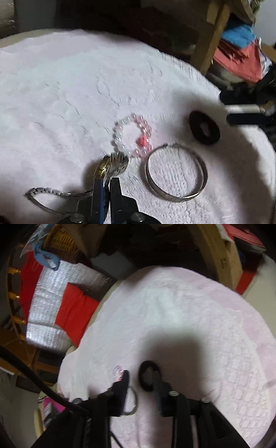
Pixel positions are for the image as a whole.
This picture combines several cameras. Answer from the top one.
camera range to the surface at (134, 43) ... 15 inches.
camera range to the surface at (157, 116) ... 8 inches.
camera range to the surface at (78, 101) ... 8 inches.
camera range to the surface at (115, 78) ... 10 inches.
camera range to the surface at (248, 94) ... 6 inches.
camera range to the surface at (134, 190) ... 6 inches.
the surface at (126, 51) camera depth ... 13 inches.
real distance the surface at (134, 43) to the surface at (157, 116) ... 10 inches.
